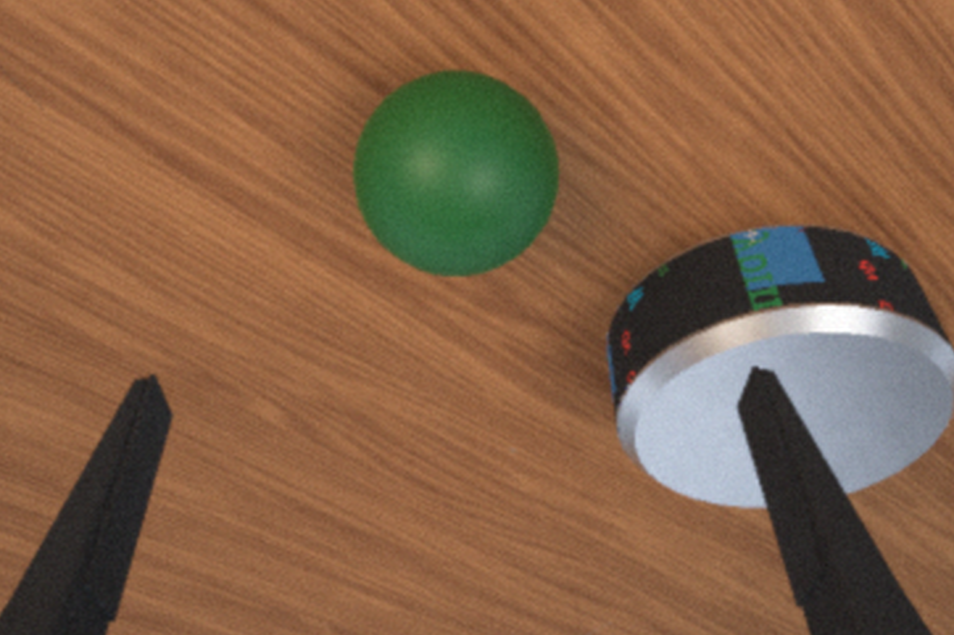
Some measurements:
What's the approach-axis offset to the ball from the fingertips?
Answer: 37 millimeters
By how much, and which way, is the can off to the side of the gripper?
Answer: right by 74 millimeters
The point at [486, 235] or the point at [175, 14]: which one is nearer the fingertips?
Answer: the point at [486, 235]
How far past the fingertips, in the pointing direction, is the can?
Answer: 38 millimeters
